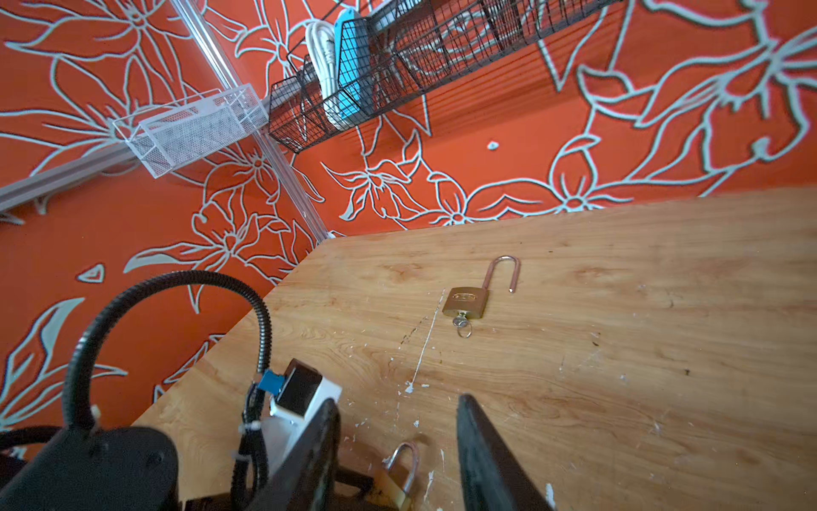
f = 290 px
L/R offset to the small brass padlock at pixel (466,300) - Right 4.0 inches.
tool tip to the small brass padlock at pixel (466,300) along axis - 10.9 inches.
